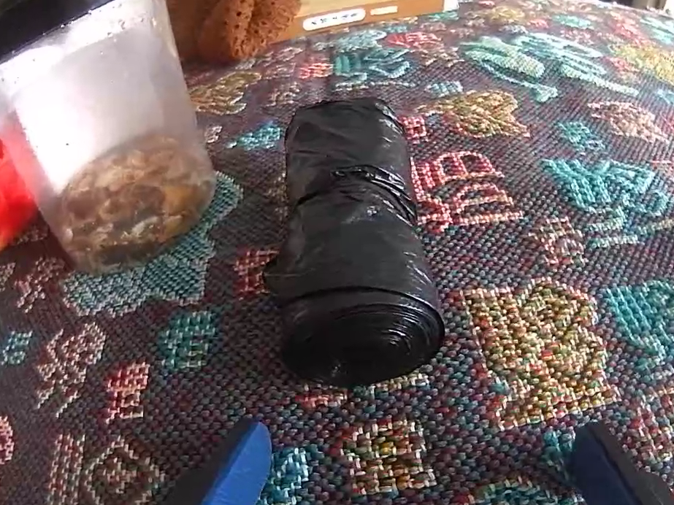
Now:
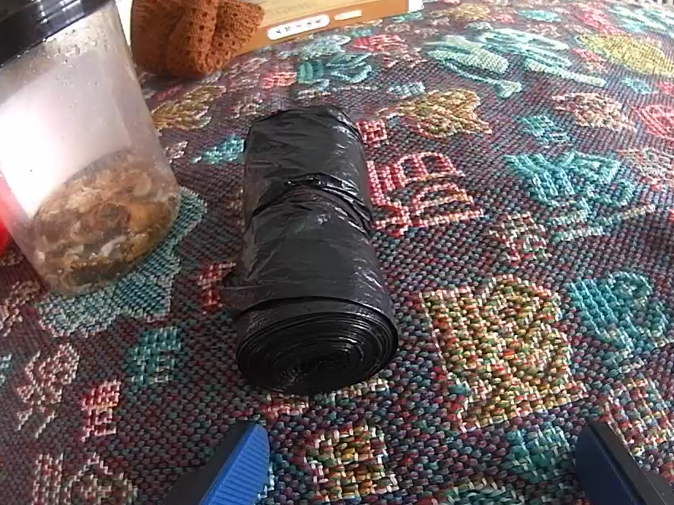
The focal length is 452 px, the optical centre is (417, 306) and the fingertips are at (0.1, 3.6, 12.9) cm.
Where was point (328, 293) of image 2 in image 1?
[381, 285]
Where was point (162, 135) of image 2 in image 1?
[197, 118]
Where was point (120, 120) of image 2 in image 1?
[156, 100]
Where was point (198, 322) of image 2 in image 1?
[234, 308]
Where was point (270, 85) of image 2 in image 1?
[306, 75]
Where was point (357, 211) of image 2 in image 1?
[403, 206]
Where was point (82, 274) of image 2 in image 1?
[111, 253]
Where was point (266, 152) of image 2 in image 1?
[313, 141]
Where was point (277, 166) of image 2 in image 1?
[325, 156]
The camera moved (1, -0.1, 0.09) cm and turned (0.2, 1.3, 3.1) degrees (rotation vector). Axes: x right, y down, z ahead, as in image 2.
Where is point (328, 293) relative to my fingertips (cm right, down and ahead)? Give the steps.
In image 1: (381, 285)
Lens distortion: small
With the camera's turn undone = (381, 285) rotated by (-0.2, -1.3, -3.1) degrees = (370, 289)
Shift in x = 370 - 328 = 42 px
Pixels from centre = 370 - 417 = -47 px
Depth = (focal length * move right - pixels from centre * move ahead) / shift = (452 * 1 - (-47) * 0.09) / 42 = (452 - (-4.23)) / 42 = 456.23 / 42 = 10.9 cm
Right of the camera = (x - centre x) * depth / focal length = (328 - 417) * 10.9 / 452 = -2.1 cm
Down from the camera = (y - centre y) * depth / focal length = (293 - 306) * 10.9 / 452 = -0.3 cm
Offset = (right, down, depth) - fingertips = (-2.1, -0.3, 10.9) - (0.1, 3.6, 12.9) = (-2.2, -3.9, -2.0) cm
Between the fingers? no
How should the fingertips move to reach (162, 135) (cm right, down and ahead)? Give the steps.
In image 1: (197, 118)
Lens distortion: too large to triangulate
Estimated depth ~ 23.6 cm
Right of the camera ~ -16.0 cm
Down from the camera ~ -10.8 cm
Offset = (right, down, depth) - fingertips = (-16.0, -10.8, 23.6) - (0.1, 3.6, 12.9) = (-16.1, -14.4, 10.7) cm
Between the fingers? no
